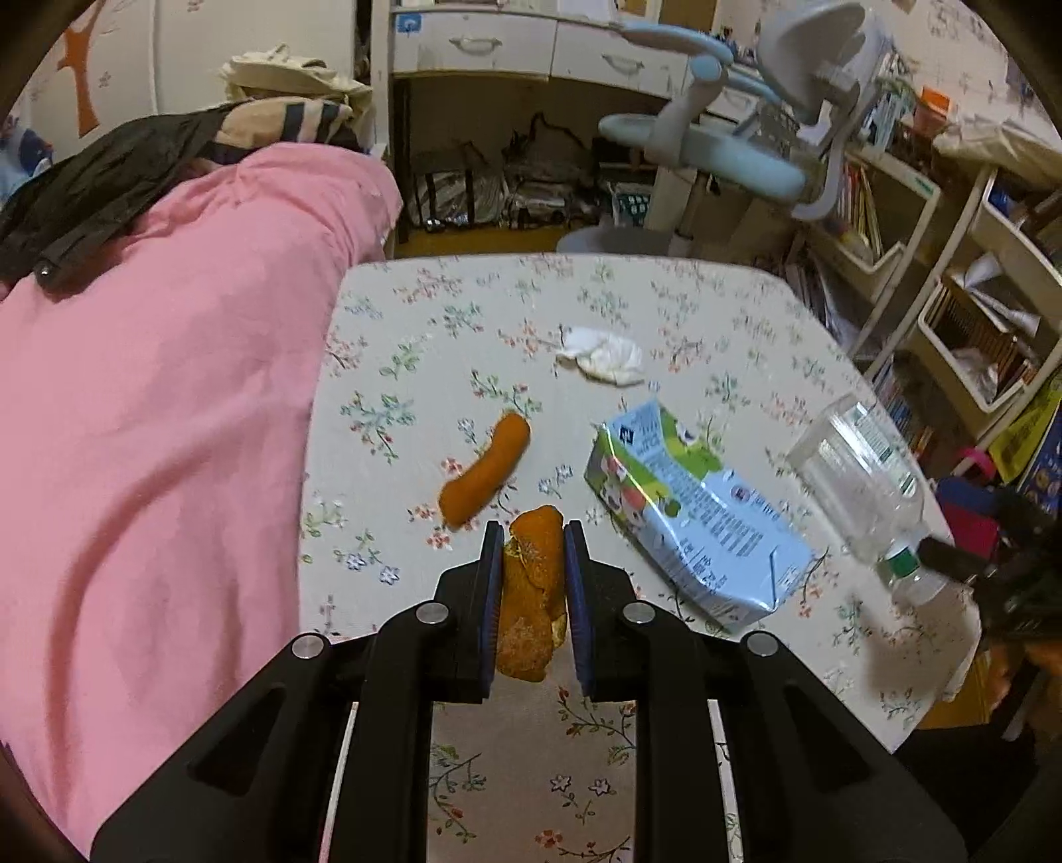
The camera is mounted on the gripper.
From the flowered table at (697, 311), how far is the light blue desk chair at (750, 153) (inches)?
17 in

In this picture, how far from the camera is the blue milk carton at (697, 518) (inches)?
7 in

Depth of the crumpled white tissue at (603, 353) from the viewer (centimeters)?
28 cm

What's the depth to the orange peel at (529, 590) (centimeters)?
10 cm

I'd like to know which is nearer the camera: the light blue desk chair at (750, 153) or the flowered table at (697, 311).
The flowered table

